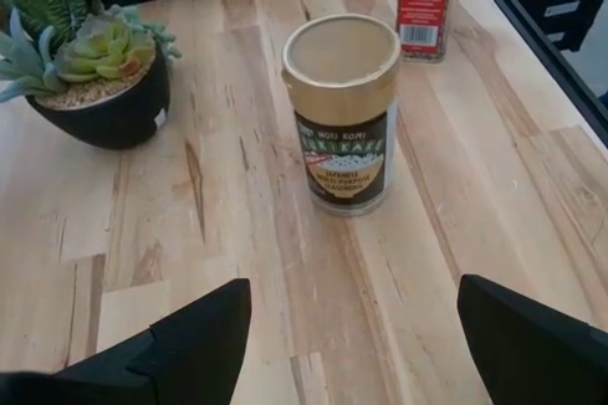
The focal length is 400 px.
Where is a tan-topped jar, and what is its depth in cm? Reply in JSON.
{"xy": [341, 51], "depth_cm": 21.1}
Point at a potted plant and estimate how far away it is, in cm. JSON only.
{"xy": [85, 54], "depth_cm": 27.2}
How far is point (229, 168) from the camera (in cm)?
31.1
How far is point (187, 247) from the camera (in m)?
0.277
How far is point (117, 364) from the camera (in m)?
0.061
